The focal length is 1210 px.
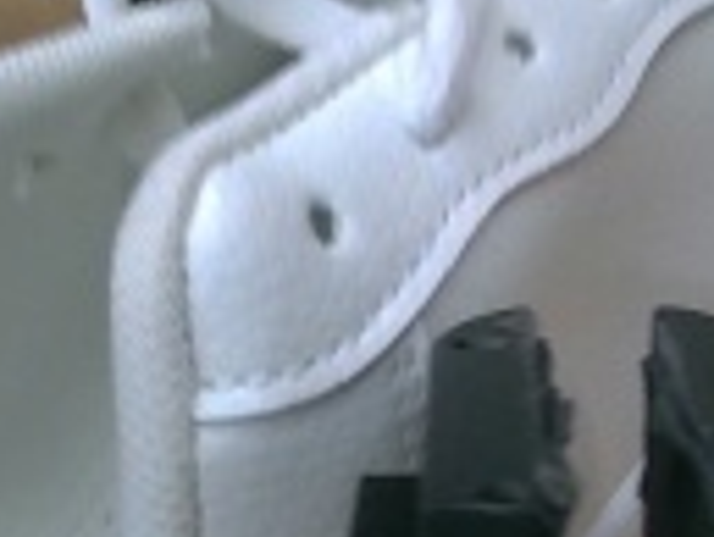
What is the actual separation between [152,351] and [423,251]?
0.077 ft

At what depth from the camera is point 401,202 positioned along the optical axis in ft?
0.333

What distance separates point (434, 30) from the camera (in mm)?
111

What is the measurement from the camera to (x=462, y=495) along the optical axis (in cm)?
7.7

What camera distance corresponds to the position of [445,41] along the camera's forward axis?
0.359 feet

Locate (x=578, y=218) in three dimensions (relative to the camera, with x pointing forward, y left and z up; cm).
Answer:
(11.5, -2.2, 0.5)

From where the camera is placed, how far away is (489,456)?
0.267 feet

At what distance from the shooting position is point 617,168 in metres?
0.120

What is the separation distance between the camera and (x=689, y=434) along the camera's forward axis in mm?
86

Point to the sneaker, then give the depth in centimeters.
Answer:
(650, 102), 12.4 centimeters

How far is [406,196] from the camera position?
102mm

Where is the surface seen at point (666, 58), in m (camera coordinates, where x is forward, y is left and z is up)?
(0.126, -0.033, 0.022)
